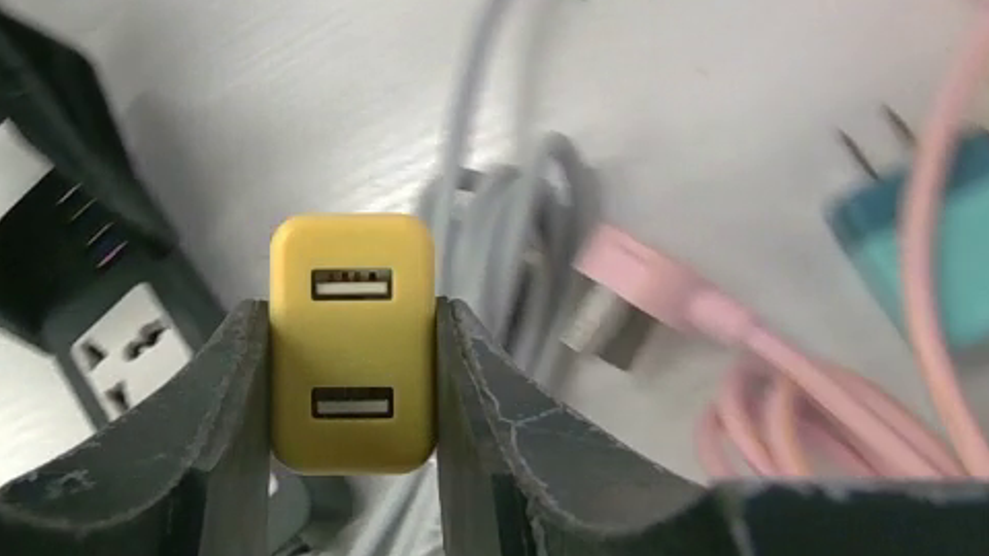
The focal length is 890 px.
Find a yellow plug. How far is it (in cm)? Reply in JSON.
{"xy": [353, 262], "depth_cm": 13.6}
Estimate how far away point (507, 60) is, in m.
0.294
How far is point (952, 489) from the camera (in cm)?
3.4
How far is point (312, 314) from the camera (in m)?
0.135
